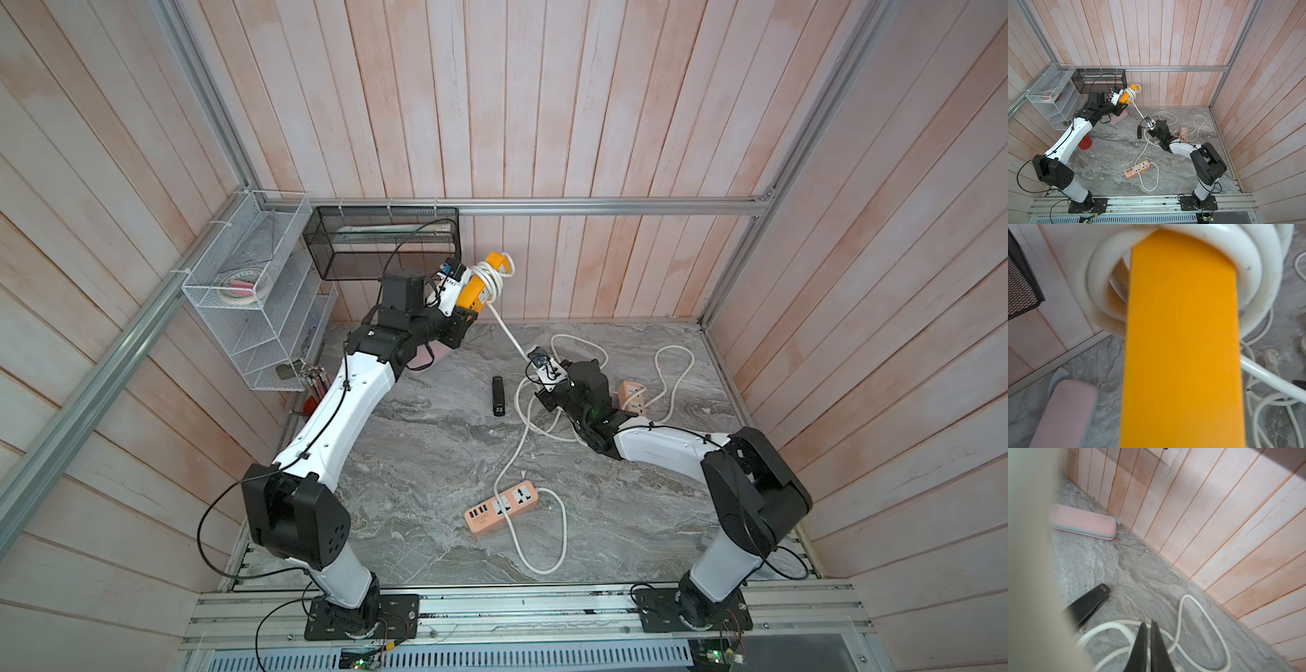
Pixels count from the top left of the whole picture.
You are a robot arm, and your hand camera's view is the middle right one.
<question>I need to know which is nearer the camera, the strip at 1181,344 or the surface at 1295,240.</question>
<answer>The strip at 1181,344</answer>
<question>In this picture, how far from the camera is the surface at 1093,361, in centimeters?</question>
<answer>47.6 cm</answer>
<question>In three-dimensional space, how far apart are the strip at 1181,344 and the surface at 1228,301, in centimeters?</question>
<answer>1.7 cm</answer>
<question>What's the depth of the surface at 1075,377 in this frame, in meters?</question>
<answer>0.466 m</answer>
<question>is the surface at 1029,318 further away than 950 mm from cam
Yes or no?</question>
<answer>No</answer>
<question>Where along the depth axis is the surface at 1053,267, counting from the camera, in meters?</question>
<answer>0.358 m</answer>
